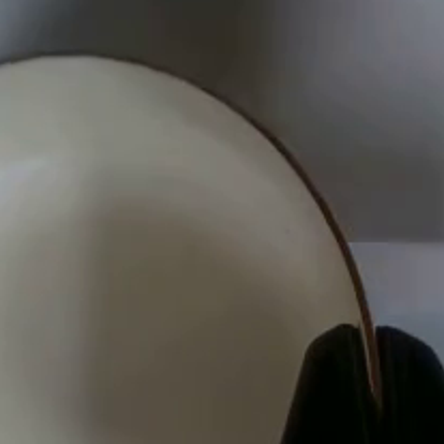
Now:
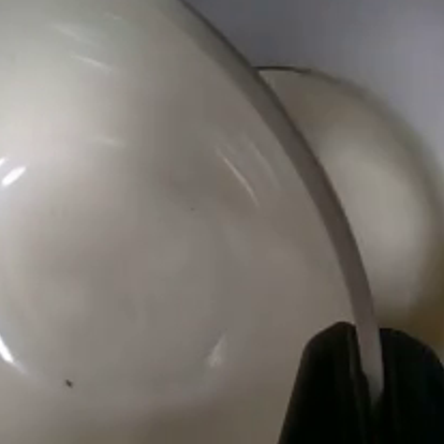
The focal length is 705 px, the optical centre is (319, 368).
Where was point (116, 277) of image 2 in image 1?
out of view
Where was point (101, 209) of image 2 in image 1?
out of view
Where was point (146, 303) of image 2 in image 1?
out of view
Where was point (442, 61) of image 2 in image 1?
out of view
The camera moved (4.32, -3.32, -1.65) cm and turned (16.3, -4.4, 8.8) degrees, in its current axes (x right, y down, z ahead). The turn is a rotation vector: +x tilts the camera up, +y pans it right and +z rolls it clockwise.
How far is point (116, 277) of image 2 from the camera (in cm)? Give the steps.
In image 1: out of view, so can't triangulate
Depth ≈ 16.8 cm
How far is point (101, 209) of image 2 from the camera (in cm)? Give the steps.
In image 1: out of view, so can't triangulate
Depth ≈ 16.2 cm
